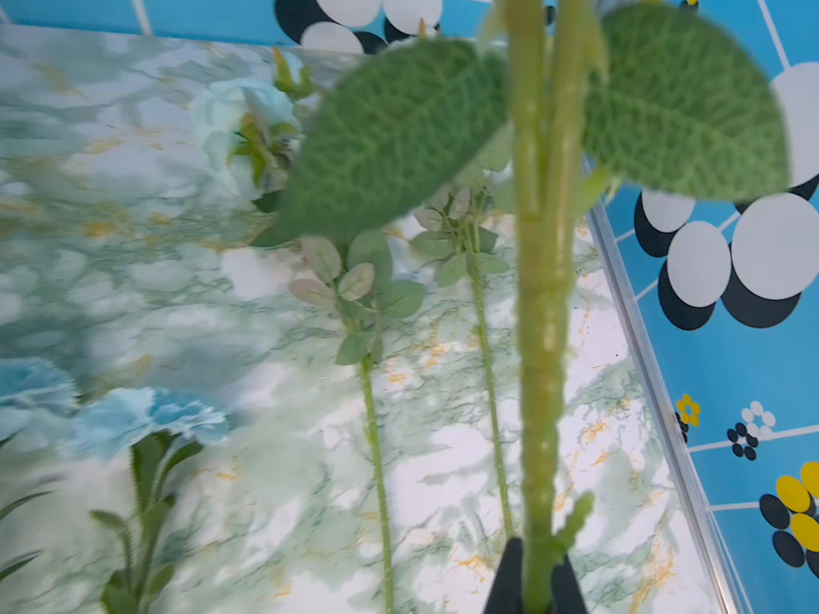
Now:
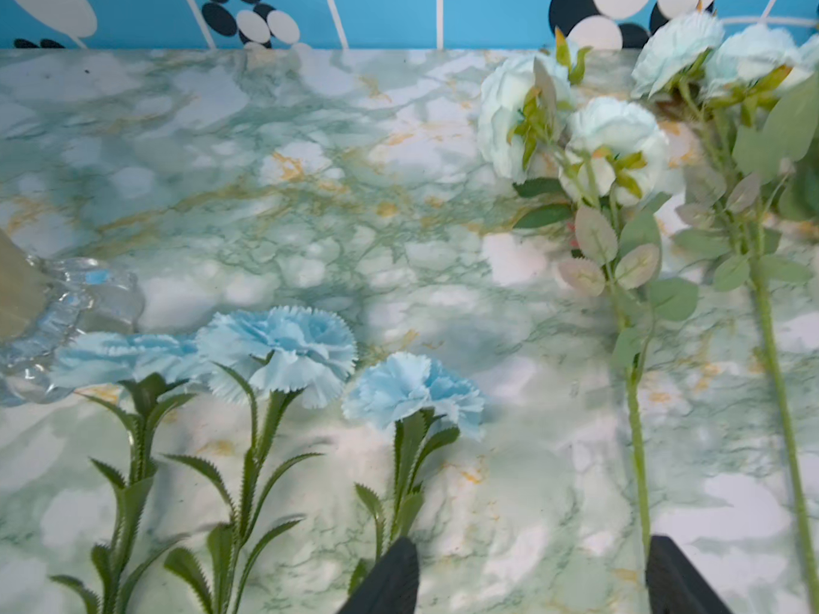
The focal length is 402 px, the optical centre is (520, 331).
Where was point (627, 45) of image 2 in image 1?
[368, 51]
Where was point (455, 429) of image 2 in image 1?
[195, 443]
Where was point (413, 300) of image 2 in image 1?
[146, 325]
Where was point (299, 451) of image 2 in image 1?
[20, 494]
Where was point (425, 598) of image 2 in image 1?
[188, 583]
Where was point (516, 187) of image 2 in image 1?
[253, 202]
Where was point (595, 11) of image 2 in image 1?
[325, 18]
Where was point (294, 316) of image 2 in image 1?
out of view
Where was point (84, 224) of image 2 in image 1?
out of view
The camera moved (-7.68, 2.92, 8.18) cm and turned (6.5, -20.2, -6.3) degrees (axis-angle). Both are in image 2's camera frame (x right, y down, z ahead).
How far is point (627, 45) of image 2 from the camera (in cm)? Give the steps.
Same point in image 1: (368, 51)
Lens distortion: small, but non-square pixels can throw off triangulation
Depth by eye: about 39.3 cm
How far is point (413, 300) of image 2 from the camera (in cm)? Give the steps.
Same point in image 1: (146, 325)
Lens distortion: small
Without the rotation = (146, 325) rotated by (-6.5, 20.2, 6.3) degrees = (351, 342)
Disparity in x = 351 - 413 = -62 px
Pixels from centre = 351 - 520 = -169 px
Depth = (focal length * move right - pixels from centre * move ahead) / disparity = (402 * (-7.68) - (-169) * 8.18) / (-62) = (-3087.36 - (-1382.42)) / (-62) = -1704.94 / (-62) = 27.5 cm
